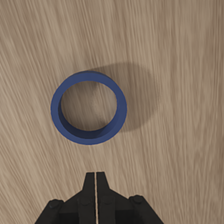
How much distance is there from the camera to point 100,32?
0.643 feet

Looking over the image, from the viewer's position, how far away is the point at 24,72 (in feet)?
0.65

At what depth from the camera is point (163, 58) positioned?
21.6 cm

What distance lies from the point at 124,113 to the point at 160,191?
173mm

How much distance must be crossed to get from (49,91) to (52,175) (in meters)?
0.14

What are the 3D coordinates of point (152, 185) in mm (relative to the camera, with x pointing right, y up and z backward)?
(66, -122, -287)

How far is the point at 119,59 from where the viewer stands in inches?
8.23

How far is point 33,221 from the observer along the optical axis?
0.28 m

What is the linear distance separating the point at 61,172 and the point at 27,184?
6.0 centimetres

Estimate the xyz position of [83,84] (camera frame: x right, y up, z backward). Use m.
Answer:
(-0.037, 0.036, -0.214)

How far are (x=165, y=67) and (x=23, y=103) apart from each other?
19.1 centimetres

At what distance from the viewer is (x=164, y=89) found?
0.757 feet

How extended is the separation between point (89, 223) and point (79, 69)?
172 millimetres

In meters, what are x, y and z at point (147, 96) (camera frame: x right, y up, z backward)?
(0.047, 0.021, -0.231)

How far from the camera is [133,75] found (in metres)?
0.22

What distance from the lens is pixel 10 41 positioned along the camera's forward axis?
0.608 ft

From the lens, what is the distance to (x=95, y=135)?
224 mm

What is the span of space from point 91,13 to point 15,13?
0.09m
